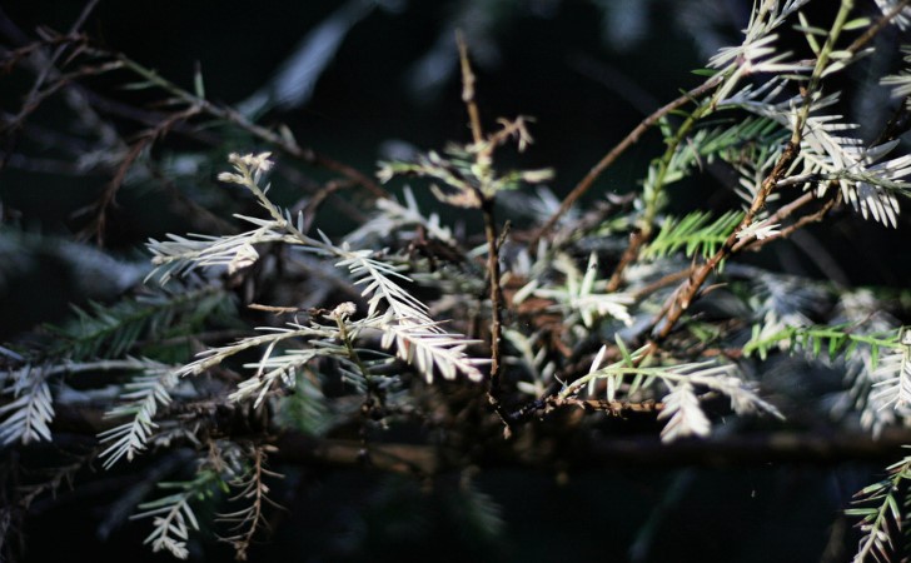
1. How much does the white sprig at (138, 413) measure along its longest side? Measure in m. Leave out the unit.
0.050
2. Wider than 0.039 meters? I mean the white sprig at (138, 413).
No
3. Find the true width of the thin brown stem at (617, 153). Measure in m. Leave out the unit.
0.004
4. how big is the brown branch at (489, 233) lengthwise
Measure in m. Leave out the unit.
0.163
